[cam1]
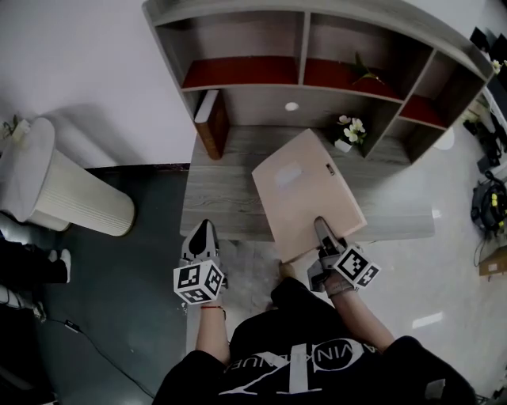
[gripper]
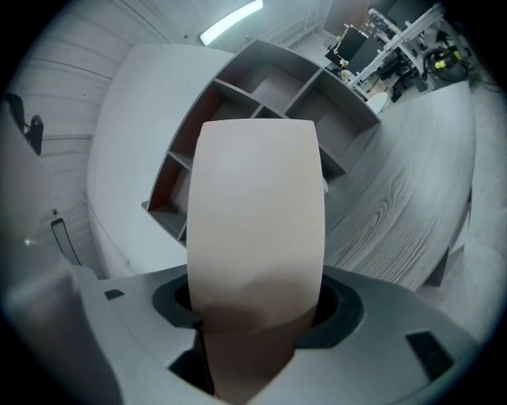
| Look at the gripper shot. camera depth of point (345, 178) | 316 mm |
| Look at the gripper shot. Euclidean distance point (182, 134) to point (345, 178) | 580 mm |
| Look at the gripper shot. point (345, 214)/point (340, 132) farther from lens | point (340, 132) |
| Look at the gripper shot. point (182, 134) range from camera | 373 mm |
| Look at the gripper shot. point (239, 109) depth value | 422 mm |
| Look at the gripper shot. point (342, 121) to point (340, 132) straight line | 48 mm |
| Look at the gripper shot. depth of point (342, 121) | 374 mm |
